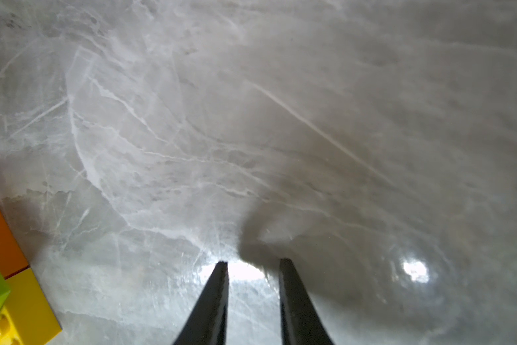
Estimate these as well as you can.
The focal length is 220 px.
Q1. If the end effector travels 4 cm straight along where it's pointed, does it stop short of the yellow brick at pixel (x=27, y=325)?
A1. No

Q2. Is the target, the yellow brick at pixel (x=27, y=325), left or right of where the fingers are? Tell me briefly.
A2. From what I can see, left.

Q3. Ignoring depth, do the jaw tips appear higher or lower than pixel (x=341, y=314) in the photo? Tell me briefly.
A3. In the photo, the jaw tips appear higher than pixel (x=341, y=314).

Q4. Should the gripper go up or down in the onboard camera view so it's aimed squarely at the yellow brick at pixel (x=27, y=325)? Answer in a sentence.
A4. The gripper should go down.

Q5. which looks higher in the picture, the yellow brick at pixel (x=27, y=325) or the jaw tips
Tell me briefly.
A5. In the picture, the jaw tips appear higher than the yellow brick at pixel (x=27, y=325).

